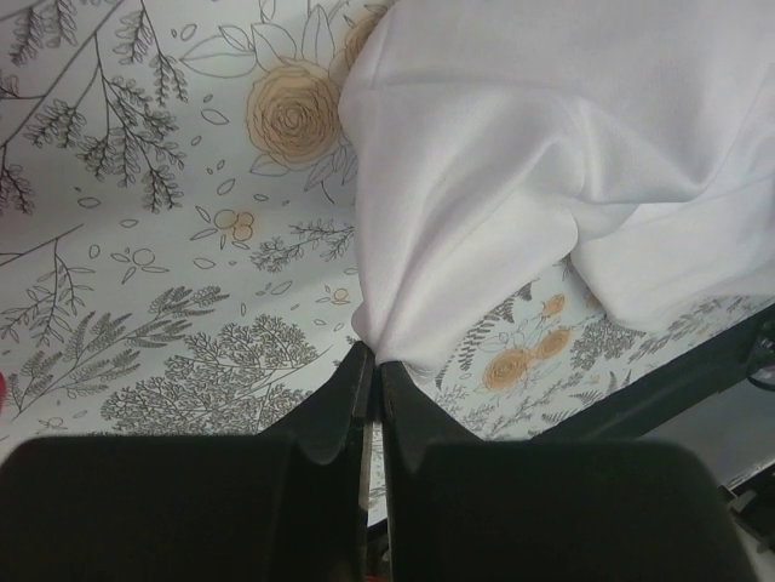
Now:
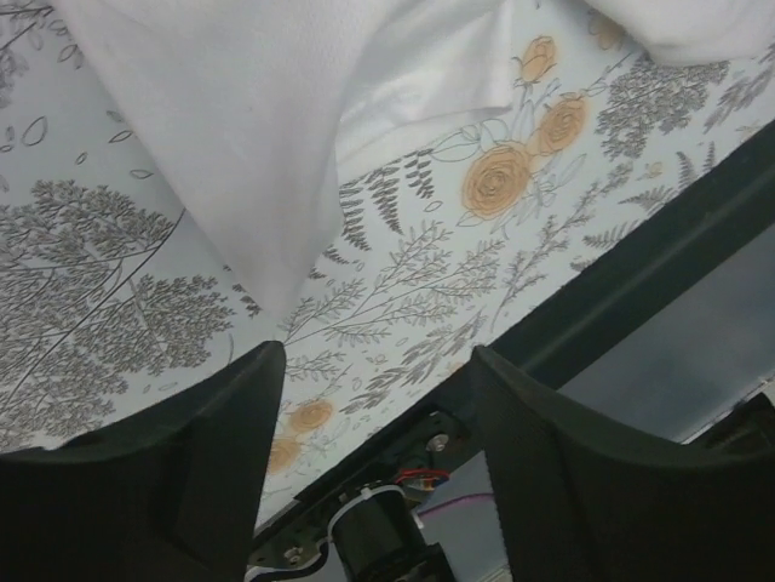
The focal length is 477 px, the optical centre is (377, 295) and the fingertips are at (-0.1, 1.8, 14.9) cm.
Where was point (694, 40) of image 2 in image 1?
[636, 322]
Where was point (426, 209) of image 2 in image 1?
[461, 377]
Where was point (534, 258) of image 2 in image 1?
[508, 422]
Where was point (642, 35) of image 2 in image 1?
[610, 311]
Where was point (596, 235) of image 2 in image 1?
[549, 414]
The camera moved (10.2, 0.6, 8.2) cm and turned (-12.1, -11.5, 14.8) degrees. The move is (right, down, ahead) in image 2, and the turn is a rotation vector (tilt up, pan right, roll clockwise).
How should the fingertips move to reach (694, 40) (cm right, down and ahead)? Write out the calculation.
In image 1: (636, 322)
Lens distortion: small
With the camera's turn undone = (636, 322) rotated by (12.1, 11.5, -14.8) degrees = (770, 124)
Shift in y = 124 − 40 = 84 px
Pixels from centre = 124 − 295 = -171 px
Depth = (focal length × move down − pixels from centre × move ahead) / shift = (477 × 0.6 − (-171) × 8.2) / 84 = (286.2 − (-1402.2)) / 84 = 1688.4 / 84 = 20.1 cm
Right of the camera ≈ 13.6 cm
Down from the camera ≈ -10.9 cm
Offset = (right, down, depth) − fingertips = (13.6, -10.9, 20.1) − (-0.1, 1.8, 14.9) = (13.7, -12.7, 5.2) cm
Between the fingers? no
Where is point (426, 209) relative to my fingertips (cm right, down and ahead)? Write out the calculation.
In image 1: (461, 377)
Lens distortion: small
With the camera's turn undone = (461, 377) rotated by (12.1, 11.5, -14.8) degrees = (569, 240)
Shift in x = 569 − 426 = 143 px
Pixels from centre = 569 − 377 = 192 px
Depth = (focal length × move right − pixels from centre × move ahead) / shift = (477 × 10.2 − 192 × 8.2) / 143 = (4865.4 − 1574.4) / 143 = 3291 / 143 = 23.0 cm
Right of the camera = (x − centre x) × depth / focal length = (426 − 377) × 23.0 / 477 = 2.4 cm
Down from the camera = (y − centre y) × depth / focal length = (209 − 295) × 23.0 / 477 = -4.1 cm
Offset = (right, down, depth) − fingertips = (2.4, -4.1, 23.0) − (-0.1, 1.8, 14.9) = (2.5, -5.9, 8.1) cm
Between the fingers? no
